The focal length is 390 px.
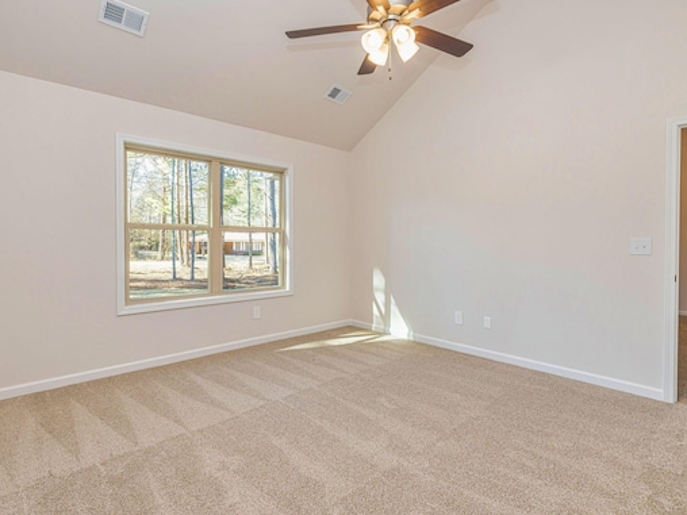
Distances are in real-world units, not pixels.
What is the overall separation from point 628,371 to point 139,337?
167 inches

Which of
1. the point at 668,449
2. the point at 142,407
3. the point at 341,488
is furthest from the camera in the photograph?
the point at 142,407

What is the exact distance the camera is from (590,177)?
3.34 metres

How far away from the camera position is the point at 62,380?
3163 millimetres

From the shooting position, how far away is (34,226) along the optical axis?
3.01 metres

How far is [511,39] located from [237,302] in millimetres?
3894

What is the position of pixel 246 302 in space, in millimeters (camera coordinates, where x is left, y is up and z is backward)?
(1120, -511, -4450)

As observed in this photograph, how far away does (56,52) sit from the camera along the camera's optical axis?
282 cm

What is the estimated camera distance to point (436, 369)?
12.1 ft

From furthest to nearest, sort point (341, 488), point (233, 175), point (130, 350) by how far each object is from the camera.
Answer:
point (233, 175) → point (130, 350) → point (341, 488)

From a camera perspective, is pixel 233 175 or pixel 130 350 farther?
pixel 233 175

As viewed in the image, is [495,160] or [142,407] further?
[495,160]

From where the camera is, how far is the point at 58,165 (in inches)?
122

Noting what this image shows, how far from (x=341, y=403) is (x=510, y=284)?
6.85 feet

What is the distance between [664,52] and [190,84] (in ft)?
12.7

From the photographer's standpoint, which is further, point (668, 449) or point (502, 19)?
point (502, 19)

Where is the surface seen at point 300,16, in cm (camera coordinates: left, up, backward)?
(37, 205, -325)

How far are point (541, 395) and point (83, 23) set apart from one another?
445 centimetres

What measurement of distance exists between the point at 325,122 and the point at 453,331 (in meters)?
2.87

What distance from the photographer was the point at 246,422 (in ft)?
8.58

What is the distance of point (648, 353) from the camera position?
3100 millimetres

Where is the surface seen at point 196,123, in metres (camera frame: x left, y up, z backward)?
(1.51, 1.37, -3.90)

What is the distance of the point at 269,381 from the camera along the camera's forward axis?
3354 mm
